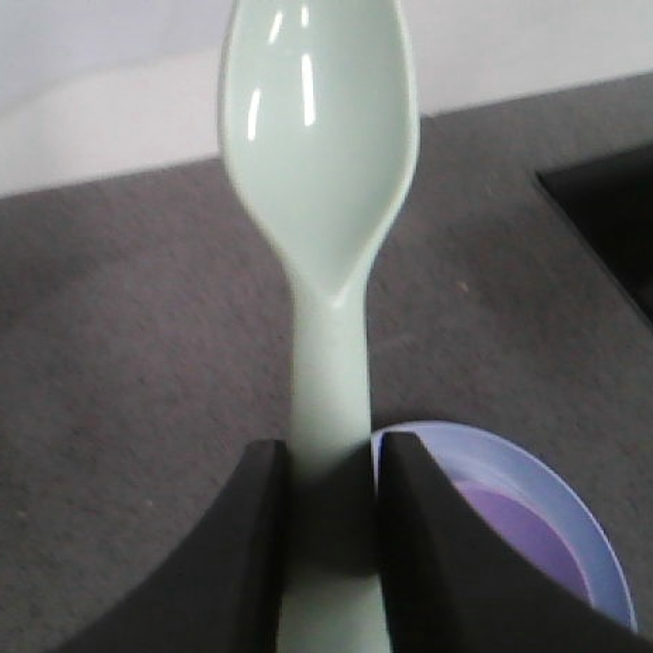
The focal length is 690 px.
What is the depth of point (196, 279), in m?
0.511
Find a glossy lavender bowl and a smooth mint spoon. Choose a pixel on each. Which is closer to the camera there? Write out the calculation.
Glossy lavender bowl: at (518, 494), depth ~ 46.6 cm
Smooth mint spoon: at (318, 113), depth ~ 12.9 cm
Compare the depths: 12.9 < 46.6
Answer: smooth mint spoon
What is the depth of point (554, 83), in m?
0.736
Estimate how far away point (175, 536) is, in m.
0.413
